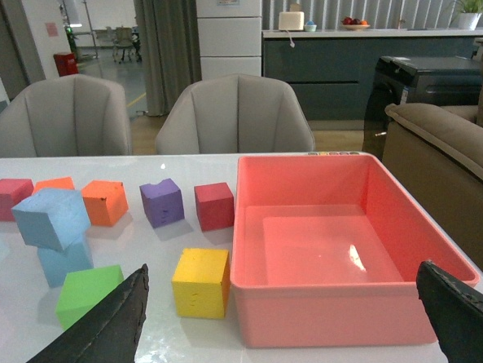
(1) Left or right of the claw is the blue block @ (51,218)? Reply in plain English.
Solution: I'd say left.
(2) For this image, determine the depth of the blue block @ (51,218). Reply in plain English.
Solution: It's 40.2 centimetres away.
